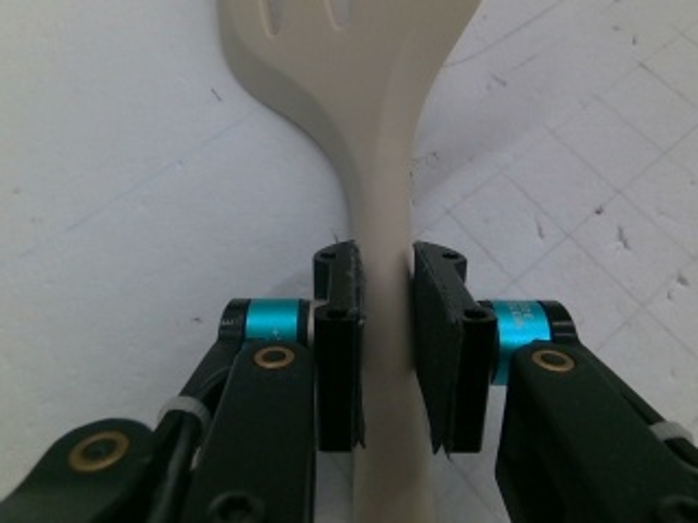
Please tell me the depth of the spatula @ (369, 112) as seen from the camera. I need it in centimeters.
The depth is 10.4 centimeters.

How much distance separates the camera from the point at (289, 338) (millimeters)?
Its depth is about 79 millimeters.

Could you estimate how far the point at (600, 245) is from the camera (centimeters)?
It's 12.1 centimeters away.

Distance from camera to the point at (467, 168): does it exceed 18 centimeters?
No

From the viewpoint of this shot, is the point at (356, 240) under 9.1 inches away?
Yes

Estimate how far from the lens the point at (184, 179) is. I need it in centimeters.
12.7 centimeters, roughly.

